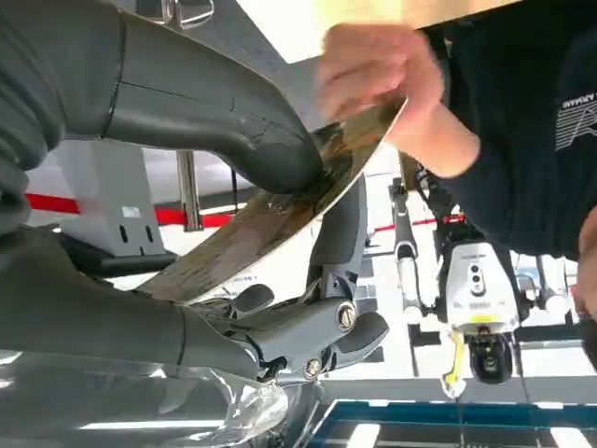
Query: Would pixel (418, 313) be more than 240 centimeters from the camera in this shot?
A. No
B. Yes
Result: A. No
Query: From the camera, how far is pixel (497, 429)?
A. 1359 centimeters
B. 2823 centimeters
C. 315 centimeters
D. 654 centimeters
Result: C. 315 centimeters
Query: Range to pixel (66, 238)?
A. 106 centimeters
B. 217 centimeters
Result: A. 106 centimeters
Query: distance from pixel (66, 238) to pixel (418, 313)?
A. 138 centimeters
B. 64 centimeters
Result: A. 138 centimeters
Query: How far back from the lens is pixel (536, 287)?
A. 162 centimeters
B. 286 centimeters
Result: A. 162 centimeters
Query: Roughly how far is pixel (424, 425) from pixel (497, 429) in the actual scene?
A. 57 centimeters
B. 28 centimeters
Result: A. 57 centimeters
